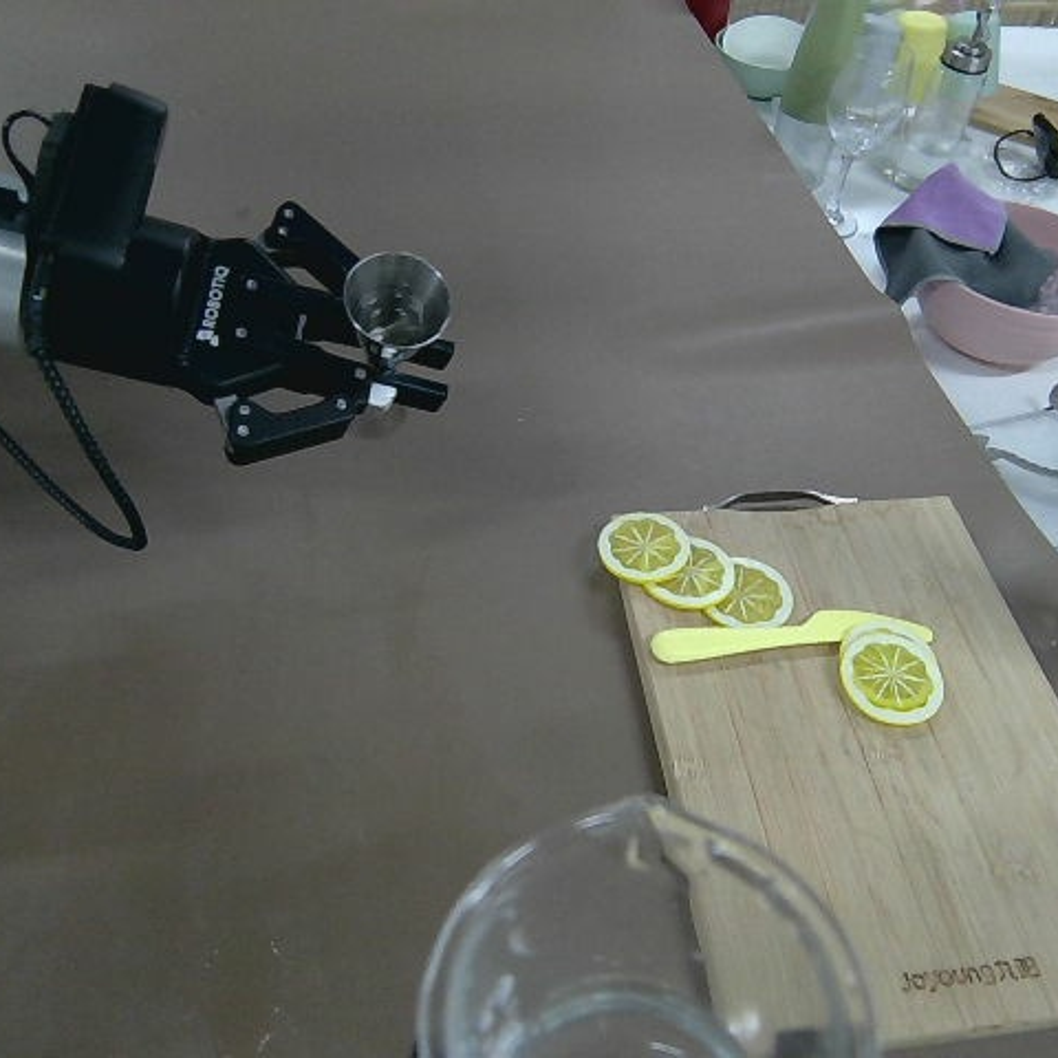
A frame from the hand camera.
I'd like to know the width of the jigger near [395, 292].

Roughly 0.052 meters.

